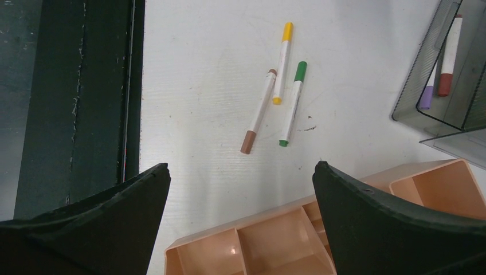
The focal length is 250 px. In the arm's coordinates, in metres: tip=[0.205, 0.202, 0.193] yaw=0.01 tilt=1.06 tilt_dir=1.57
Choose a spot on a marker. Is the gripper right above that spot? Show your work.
Marker: at (302, 64)
Going straight down, the gripper lands at: (242, 177)
Offset right in the image ≈ 0.087 m
Offset up in the image ≈ 0.155 m
Image right, in the arm's axes = (cos(yaw), sin(yaw)) = (cos(0.01), sin(0.01)) = (1.000, 0.010)
Image up, in the arm's axes = (-sin(yaw), cos(yaw)) = (-0.010, 1.000)
Move = offset right × image right + offset up × image up = 0.087 × (1.000, 0.010) + 0.155 × (-0.010, 1.000) = (0.085, 0.156) m
Target = tip + move = (0.205, 0.202) + (0.085, 0.156) = (0.290, 0.358) m
Distance to move = √(0.085² + 0.156²) = 0.178 m
Lined up (within 0.02 m)? 0.178 ≥ 0.02, so no
